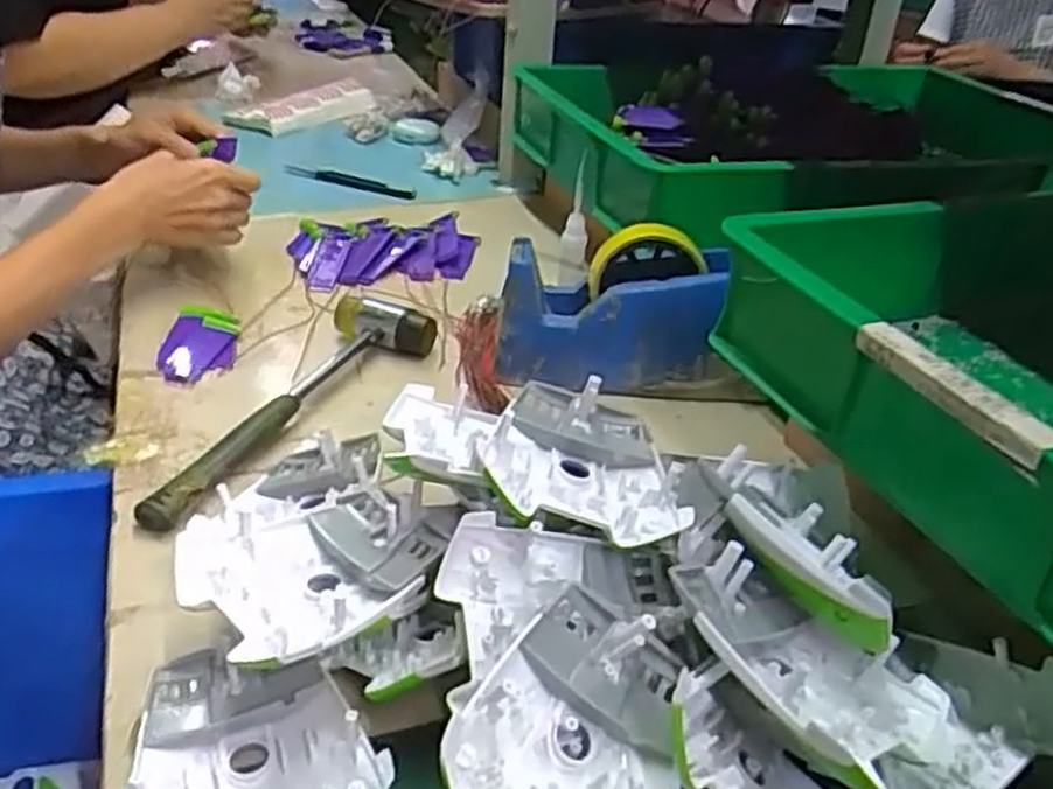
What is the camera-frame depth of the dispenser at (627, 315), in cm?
67.1
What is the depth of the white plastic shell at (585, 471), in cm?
45.0
